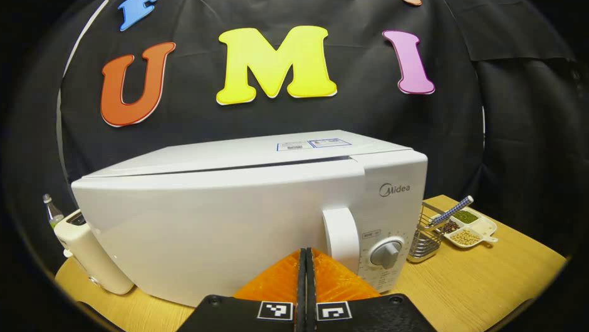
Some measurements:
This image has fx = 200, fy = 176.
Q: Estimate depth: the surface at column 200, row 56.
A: That's 17.6 inches.
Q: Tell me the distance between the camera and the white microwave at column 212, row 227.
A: Roughly 5.4 inches from the viewpoint.
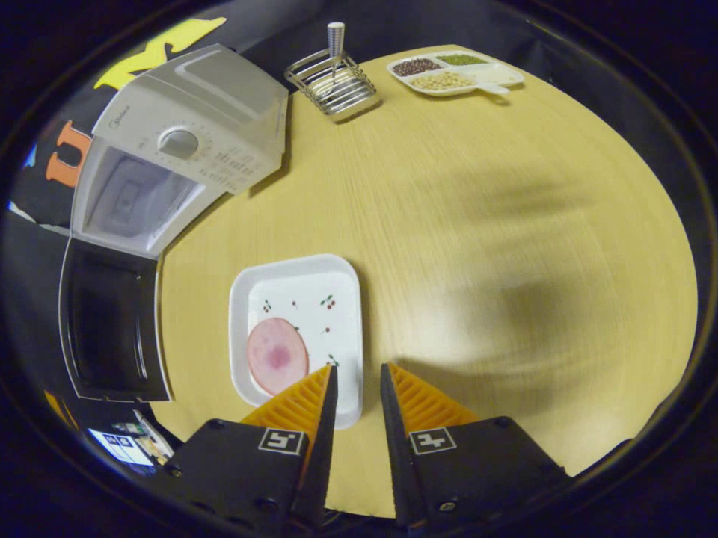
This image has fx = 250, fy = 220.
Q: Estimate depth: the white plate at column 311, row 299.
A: That's 7.4 inches.
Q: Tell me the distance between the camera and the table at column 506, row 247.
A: Roughly 5.5 inches from the viewpoint.
